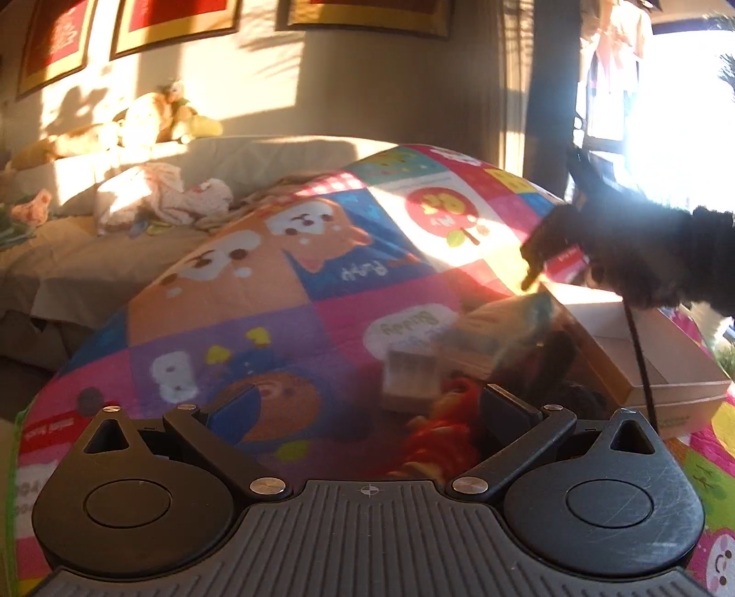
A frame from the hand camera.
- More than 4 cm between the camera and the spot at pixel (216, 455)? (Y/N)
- Y
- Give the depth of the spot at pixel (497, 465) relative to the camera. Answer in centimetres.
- about 7 cm
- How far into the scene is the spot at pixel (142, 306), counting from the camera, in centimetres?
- about 30 cm
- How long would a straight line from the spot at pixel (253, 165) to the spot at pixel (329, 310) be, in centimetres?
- about 97 cm
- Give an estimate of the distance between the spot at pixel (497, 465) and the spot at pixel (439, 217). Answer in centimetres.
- about 51 cm
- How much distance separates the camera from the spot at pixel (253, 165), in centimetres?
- about 111 cm
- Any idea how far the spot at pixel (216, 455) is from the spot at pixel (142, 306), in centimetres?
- about 31 cm
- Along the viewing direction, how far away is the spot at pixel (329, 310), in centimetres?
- about 36 cm
